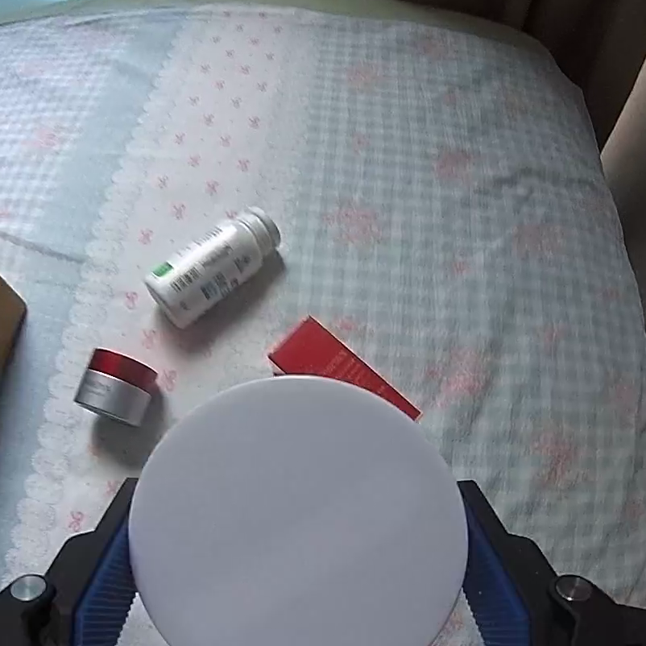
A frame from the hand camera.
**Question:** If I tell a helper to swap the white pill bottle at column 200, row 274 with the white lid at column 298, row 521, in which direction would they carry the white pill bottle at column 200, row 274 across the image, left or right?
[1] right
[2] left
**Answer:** 1

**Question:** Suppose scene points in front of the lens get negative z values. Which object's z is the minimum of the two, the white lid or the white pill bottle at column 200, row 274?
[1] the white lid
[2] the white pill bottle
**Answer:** 2

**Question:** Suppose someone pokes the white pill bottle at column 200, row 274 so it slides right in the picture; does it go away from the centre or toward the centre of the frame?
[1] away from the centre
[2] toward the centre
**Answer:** 2

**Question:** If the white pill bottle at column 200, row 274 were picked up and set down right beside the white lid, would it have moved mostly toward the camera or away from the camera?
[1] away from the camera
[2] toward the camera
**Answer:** 2

